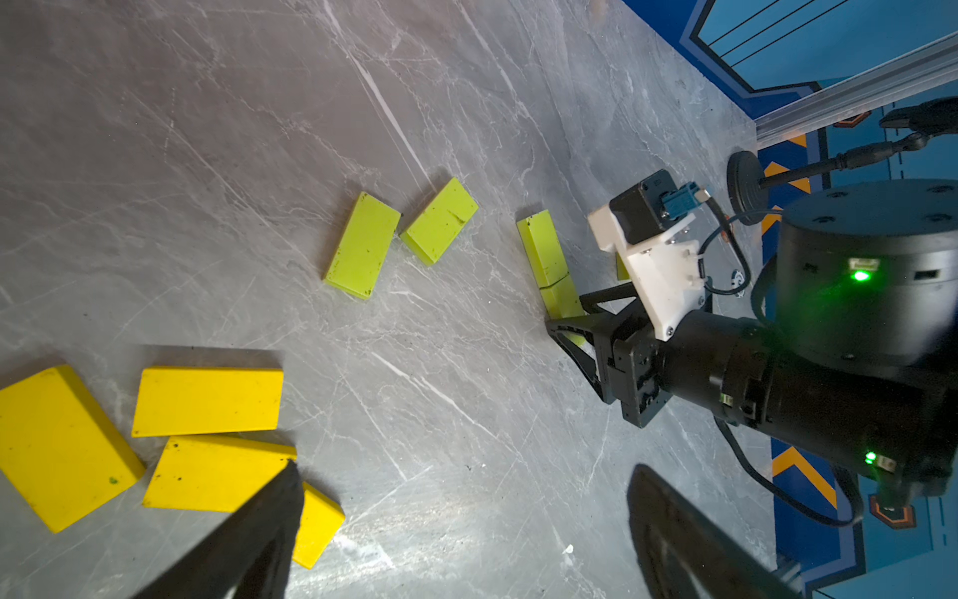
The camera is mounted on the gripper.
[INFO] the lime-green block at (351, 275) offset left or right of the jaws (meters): left by 0.073
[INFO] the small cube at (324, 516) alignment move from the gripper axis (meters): left by 0.082; down by 0.105
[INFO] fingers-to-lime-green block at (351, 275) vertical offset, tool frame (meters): up by 0.003
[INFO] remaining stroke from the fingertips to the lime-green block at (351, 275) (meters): 0.131
